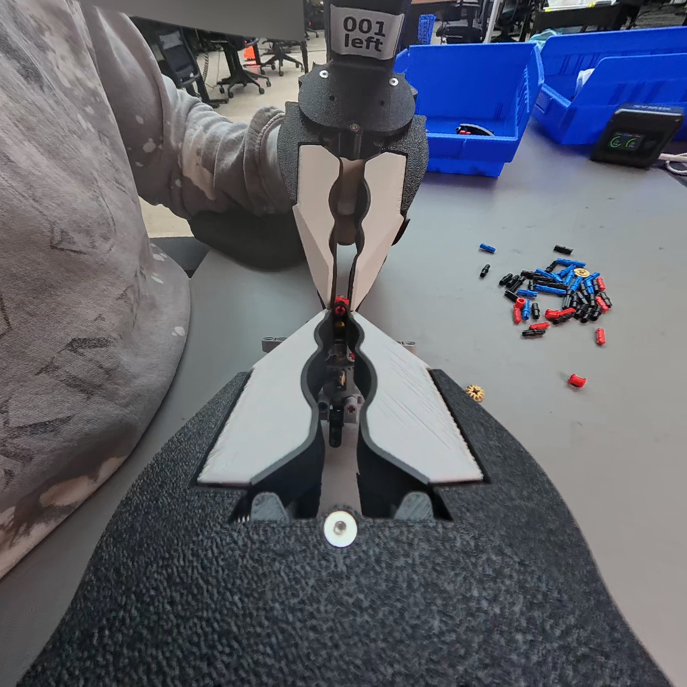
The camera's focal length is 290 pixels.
Query: Measured from the camera, is the assembly seen at [338, 390] farther than point [588, 59]?
Result: No
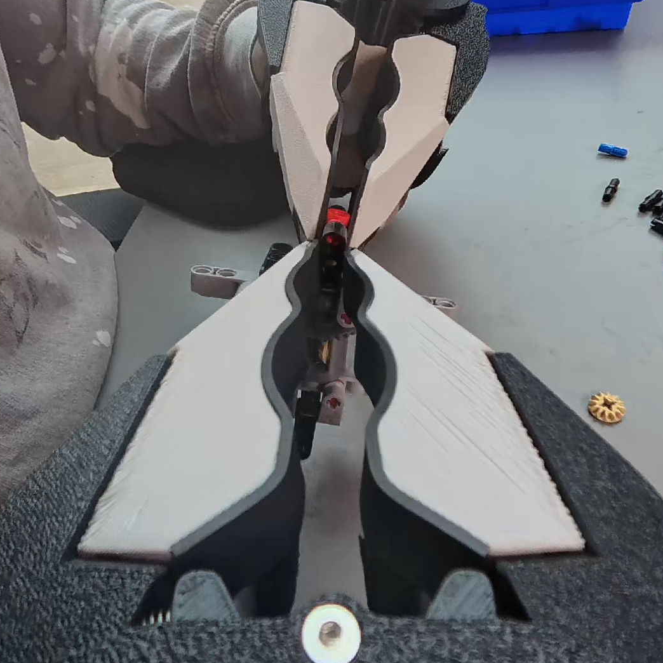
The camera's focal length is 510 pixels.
Query: Measured from the camera, is point [183, 223] farther than the tan bevel gear seen at [607, 408]?
Result: Yes
